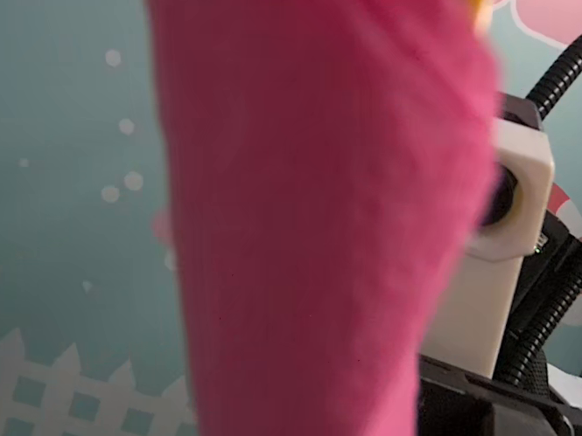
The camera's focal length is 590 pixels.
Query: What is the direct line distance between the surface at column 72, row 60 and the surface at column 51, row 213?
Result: 15.0 cm.
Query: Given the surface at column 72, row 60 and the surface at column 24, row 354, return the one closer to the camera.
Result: The surface at column 72, row 60.
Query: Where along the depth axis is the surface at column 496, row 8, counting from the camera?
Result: 57.0 cm.
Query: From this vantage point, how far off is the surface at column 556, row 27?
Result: 57.9 cm.
